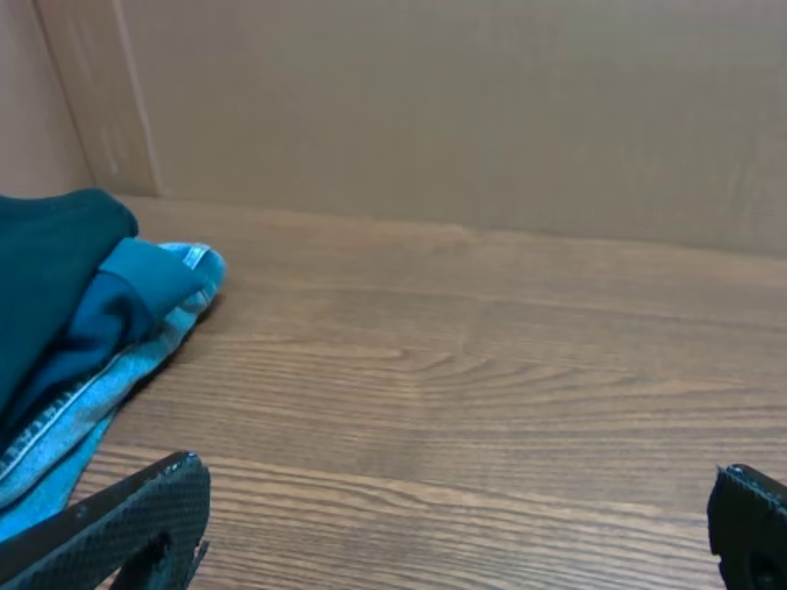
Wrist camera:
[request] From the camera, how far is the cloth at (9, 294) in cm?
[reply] about 26.4 centimetres
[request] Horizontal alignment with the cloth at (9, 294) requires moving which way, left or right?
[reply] left
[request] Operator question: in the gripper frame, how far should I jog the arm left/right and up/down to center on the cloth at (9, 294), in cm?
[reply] left by 22.7 centimetres, down by 4.3 centimetres
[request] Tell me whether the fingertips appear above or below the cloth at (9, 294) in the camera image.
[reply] below
